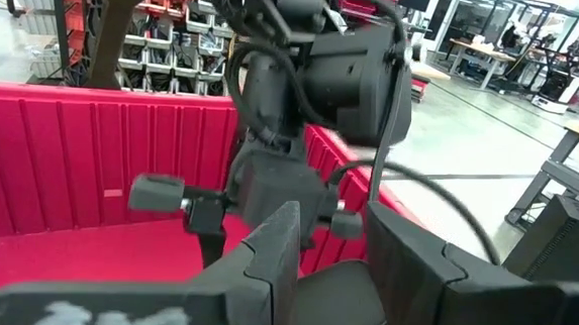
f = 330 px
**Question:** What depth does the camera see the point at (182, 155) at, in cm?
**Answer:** Estimated at 45.7cm.

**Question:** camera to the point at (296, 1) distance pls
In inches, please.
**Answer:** I'd say 9.4in.

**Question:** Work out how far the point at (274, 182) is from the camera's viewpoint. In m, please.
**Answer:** 0.214m from the camera.

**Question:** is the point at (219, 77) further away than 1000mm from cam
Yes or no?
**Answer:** yes

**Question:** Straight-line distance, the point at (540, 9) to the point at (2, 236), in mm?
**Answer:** 6632mm or so.

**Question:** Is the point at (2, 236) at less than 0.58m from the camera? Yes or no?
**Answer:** yes

